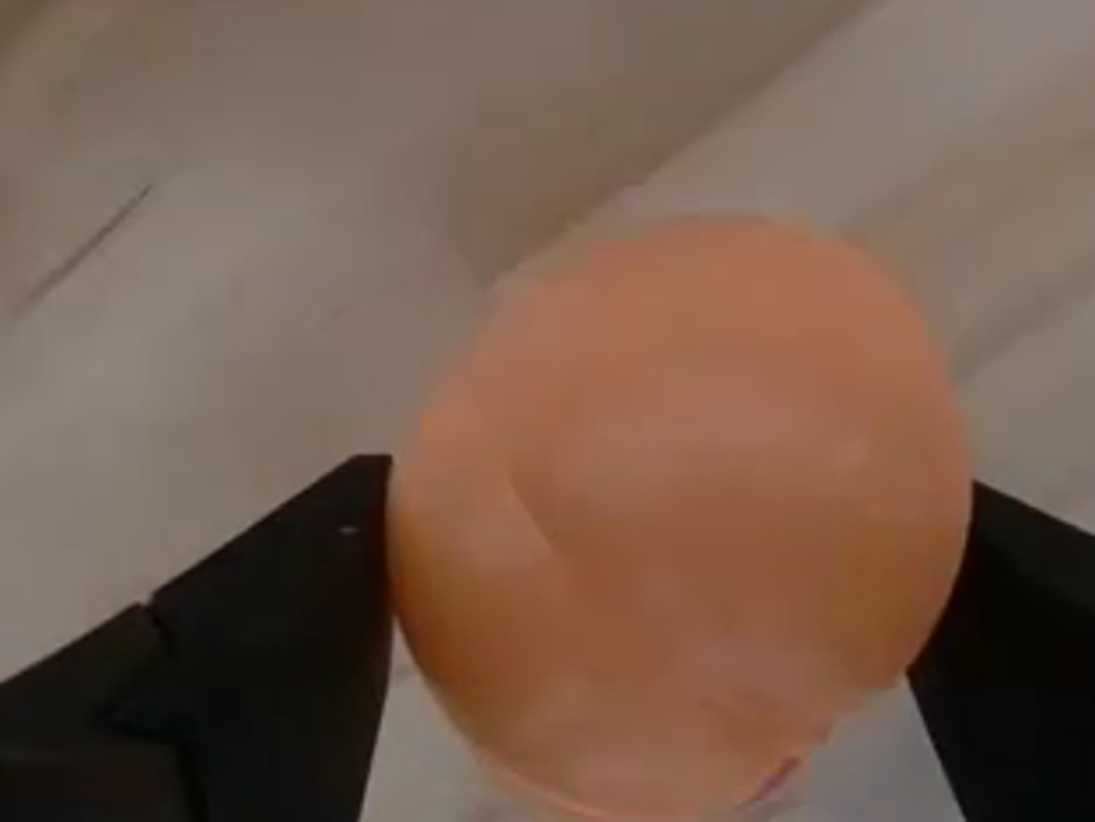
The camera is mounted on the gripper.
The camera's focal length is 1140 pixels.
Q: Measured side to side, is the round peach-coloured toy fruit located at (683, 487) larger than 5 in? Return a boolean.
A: false
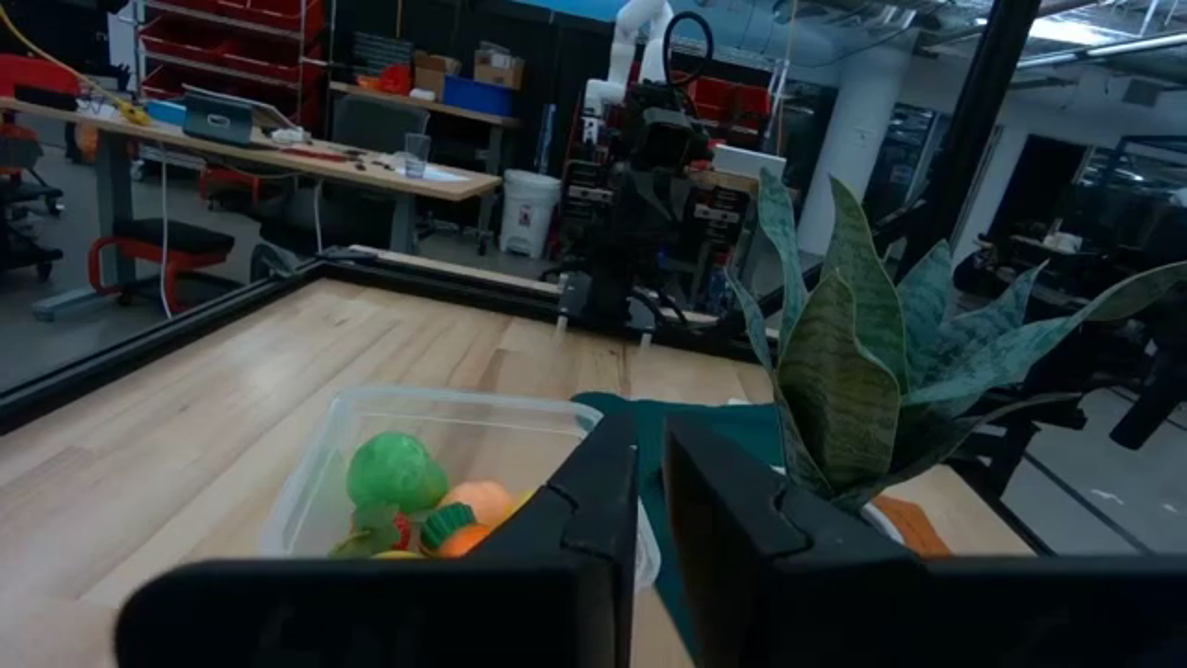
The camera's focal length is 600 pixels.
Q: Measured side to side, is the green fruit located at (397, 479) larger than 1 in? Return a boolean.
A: true
